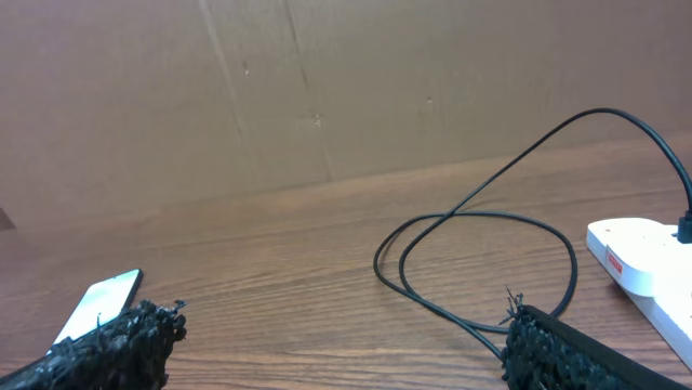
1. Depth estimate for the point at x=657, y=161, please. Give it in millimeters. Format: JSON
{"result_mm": 458}
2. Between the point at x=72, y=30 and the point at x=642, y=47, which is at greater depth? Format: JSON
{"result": "point at x=72, y=30"}
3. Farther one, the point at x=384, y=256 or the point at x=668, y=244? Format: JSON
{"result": "point at x=384, y=256"}
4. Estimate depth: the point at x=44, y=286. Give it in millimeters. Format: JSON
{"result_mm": 547}
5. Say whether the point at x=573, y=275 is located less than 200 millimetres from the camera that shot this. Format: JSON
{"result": false}
